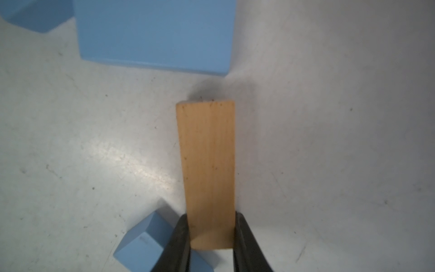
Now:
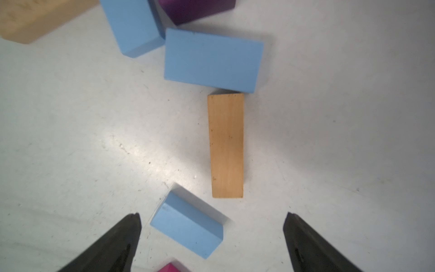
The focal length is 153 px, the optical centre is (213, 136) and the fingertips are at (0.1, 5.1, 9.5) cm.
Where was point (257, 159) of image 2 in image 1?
[246, 171]
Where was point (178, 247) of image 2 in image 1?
out of view
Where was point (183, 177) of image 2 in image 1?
[144, 203]
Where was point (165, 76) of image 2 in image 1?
[82, 54]
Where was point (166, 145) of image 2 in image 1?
[113, 162]
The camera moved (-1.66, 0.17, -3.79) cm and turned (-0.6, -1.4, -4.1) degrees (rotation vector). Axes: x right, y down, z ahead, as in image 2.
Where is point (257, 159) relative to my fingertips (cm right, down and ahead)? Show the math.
In image 1: (246, 171)
Lens distortion: small
Without the rotation = (246, 171) rotated by (0.6, 1.4, 4.1) degrees = (247, 172)
Parallax in y = 172 − 159 = 13 px
Pixels from centre = 172 − 136 = 36 px
Depth = (focal length × move down − pixels from centre × move ahead) / parallax = (153 × 0.17 − 36 × (-3.79)) / 13 = (26.01 − (-136.44)) / 13 = 162.45 / 13 = 12.5 cm
Right of the camera = (x − centre x) × depth / focal length = (257 − 213) × 12.5 / 153 = 3.6 cm
Down from the camera = (y − centre y) × depth / focal length = (159 − 136) × 12.5 / 153 = 1.9 cm
Offset = (right, down, depth) − fingertips = (3.6, 1.9, 12.5) − (0.1, 5.1, 9.5) = (3.5, -3.2, 3.0) cm
Would closing now pinch that exact spot? no
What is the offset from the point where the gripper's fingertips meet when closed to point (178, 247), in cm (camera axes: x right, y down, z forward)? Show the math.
In image 1: out of view, so can't triangulate
Depth by eye ≈ 15.4 cm
Right of the camera ≈ -3.6 cm
Down from the camera ≈ 10.5 cm
Offset = (right, down, depth) − fingertips = (-3.6, 10.5, 15.4) − (0.1, 5.1, 9.5) = (-3.7, 5.4, 5.9) cm
Would closing now pinch that exact spot? no
